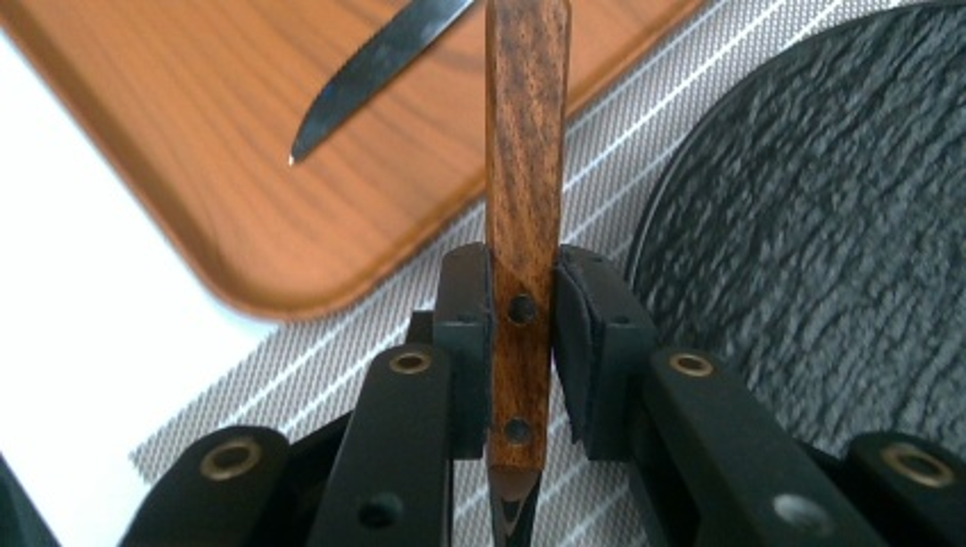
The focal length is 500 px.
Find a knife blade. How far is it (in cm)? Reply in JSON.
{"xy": [377, 55], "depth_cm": 16.1}
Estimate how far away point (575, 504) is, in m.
0.140
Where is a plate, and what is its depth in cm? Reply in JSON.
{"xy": [821, 229], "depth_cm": 13.8}
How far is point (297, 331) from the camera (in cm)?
15.0
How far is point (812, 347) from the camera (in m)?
0.134
